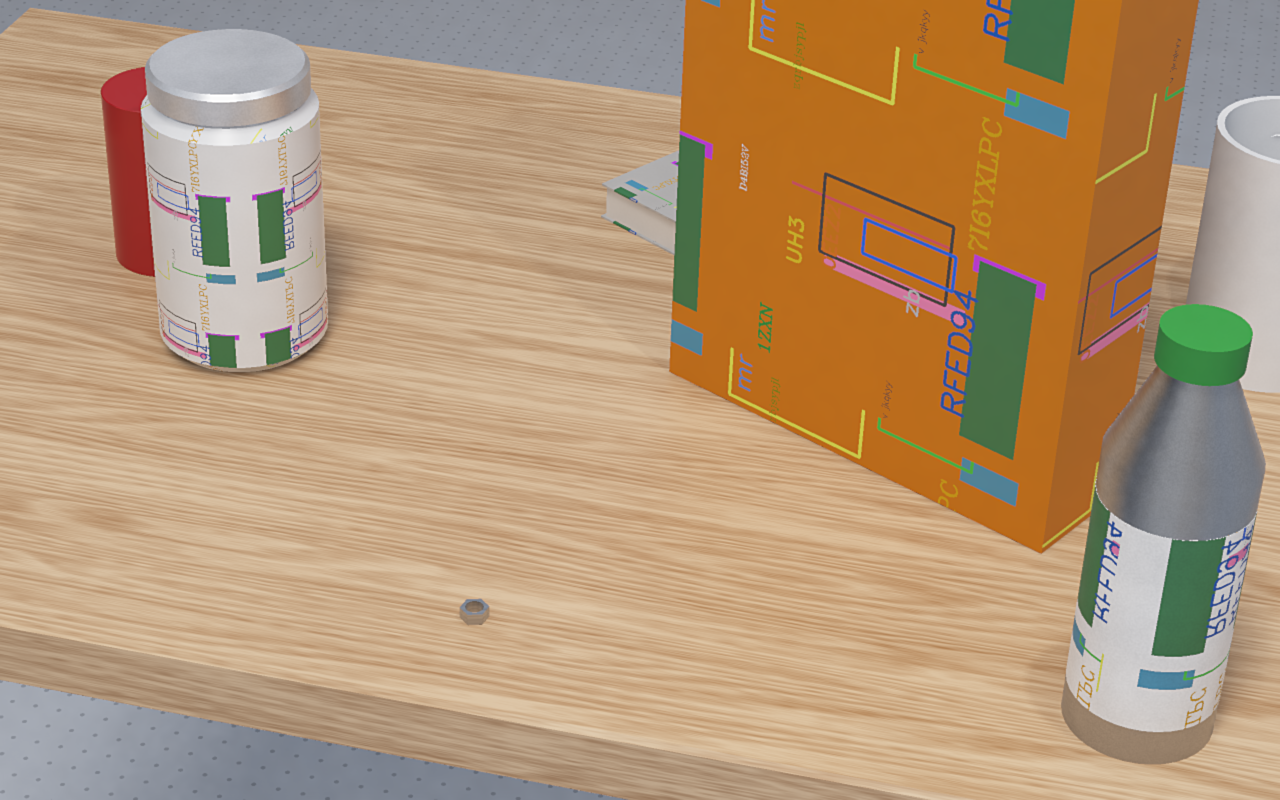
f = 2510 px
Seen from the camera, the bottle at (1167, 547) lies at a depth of 832 millimeters.
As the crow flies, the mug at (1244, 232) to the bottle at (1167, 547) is 267 millimeters.
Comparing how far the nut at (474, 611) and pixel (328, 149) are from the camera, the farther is pixel (328, 149).
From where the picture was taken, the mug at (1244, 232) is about 1057 millimeters away.
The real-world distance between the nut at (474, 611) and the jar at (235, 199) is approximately 209 millimeters.
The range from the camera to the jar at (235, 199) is 1026 millimeters.
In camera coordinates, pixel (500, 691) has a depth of 904 millimeters.
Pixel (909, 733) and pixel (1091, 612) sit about 79 millimeters from each other.
